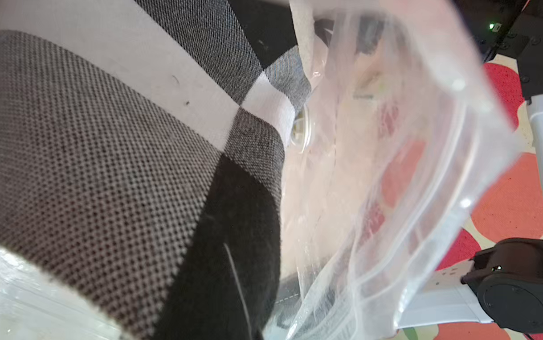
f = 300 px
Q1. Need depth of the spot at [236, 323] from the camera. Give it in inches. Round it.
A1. ~3 in

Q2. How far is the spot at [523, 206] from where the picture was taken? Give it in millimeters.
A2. ~698 mm

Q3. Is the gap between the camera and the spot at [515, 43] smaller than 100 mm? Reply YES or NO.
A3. NO

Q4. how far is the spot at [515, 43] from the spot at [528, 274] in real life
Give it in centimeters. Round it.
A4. ~22 cm

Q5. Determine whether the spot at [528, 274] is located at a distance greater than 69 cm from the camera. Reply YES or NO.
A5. NO

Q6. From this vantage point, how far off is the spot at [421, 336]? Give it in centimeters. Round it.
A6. ~85 cm

